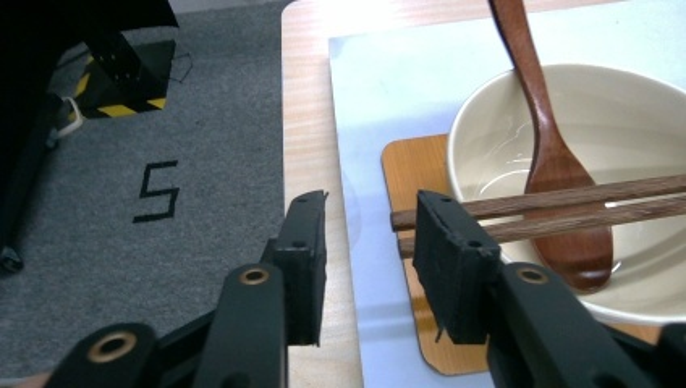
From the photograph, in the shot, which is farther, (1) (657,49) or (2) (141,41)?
(2) (141,41)

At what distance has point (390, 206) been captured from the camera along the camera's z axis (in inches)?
8.42

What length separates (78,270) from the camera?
91.7 centimetres

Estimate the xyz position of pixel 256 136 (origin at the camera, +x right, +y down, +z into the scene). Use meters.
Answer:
(-0.267, -0.182, 1.097)

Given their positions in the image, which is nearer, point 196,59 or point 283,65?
point 283,65

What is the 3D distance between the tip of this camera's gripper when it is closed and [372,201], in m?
0.104

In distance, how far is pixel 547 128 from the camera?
163 mm

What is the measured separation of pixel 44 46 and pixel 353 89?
50.12 inches

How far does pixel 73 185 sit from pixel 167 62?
21.02 inches

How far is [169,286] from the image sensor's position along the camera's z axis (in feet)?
2.880

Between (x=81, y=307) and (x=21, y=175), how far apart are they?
43.0 cm

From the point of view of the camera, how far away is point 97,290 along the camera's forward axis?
887 mm

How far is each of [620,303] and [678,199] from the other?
50mm

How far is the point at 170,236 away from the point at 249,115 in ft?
1.482

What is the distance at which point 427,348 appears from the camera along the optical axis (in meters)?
0.172

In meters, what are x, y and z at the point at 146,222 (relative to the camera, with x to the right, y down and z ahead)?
(-0.545, 0.077, 0.973)

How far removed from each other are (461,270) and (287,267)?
0.119 ft

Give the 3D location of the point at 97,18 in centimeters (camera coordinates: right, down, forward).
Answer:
(-74.2, -53.7, 105.7)

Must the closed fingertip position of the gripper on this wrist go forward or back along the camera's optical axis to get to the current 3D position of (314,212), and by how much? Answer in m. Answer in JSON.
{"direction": "back", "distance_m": 0.022}

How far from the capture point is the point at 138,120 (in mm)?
1167

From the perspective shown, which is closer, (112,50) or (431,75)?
(431,75)

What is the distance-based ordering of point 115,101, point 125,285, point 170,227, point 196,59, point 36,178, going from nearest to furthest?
point 125,285
point 170,227
point 36,178
point 115,101
point 196,59

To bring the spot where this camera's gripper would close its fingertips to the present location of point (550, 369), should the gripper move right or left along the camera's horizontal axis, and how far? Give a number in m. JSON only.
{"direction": "right", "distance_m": 0.020}

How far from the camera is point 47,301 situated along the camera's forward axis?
0.884m

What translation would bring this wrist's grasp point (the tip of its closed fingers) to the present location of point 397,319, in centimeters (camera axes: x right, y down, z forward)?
(1.9, 5.8, 6.9)

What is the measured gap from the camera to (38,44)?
1.043m

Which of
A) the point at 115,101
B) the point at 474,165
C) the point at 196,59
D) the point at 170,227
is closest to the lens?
the point at 474,165
